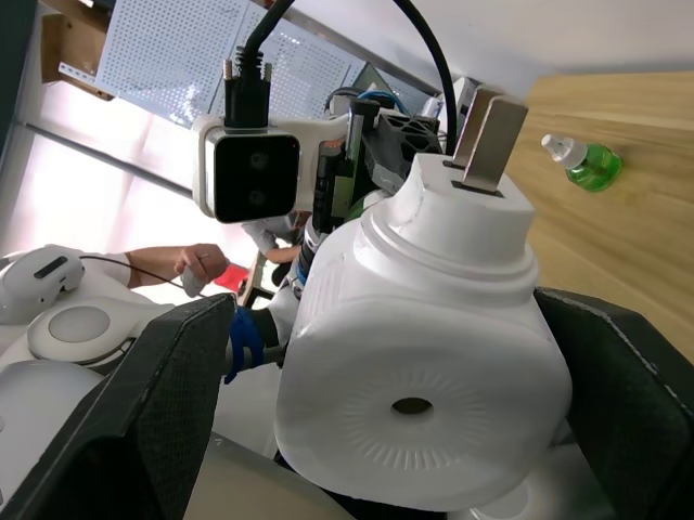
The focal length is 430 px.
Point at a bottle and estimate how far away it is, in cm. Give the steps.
Location: (591, 165)
Edge pixels: (569, 178), (586, 146)
Span in the image = √((586 − 569)² + (178 − 146)²) = 36 px
Real span ≈ 3.5 cm
Depth = focal length × real span / span in the image = 430 × 3.5 / 36 = 41.8 cm
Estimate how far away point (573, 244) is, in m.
0.442
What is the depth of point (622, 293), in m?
0.370
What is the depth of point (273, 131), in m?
0.197
